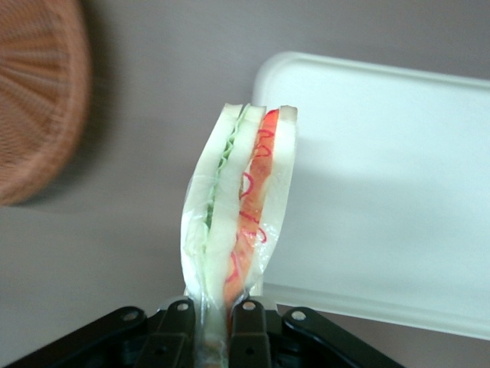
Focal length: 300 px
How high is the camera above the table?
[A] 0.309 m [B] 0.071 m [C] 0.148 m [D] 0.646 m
[A]
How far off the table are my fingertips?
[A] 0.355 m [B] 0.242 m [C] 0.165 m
[C]
